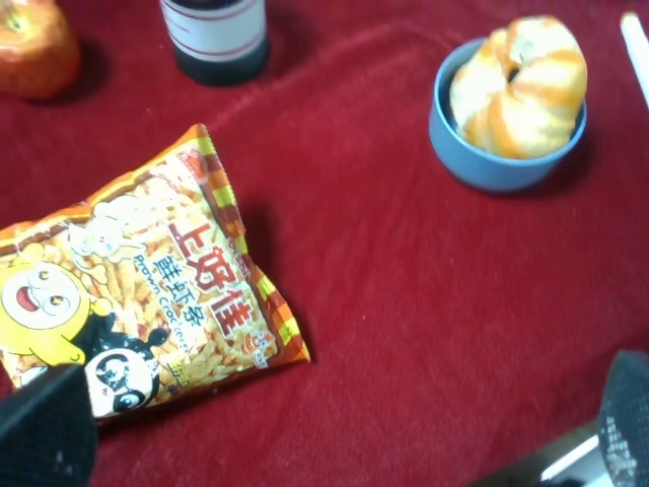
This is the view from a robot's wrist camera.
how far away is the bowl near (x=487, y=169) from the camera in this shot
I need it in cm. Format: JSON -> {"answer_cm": 45.5}
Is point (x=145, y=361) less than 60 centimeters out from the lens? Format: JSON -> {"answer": true}
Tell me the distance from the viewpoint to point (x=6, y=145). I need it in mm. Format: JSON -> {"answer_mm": 487}
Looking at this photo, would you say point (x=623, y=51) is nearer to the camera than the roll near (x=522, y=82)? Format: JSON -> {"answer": false}
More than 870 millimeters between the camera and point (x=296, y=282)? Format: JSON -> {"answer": false}
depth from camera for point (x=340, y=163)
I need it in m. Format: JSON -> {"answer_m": 0.497}
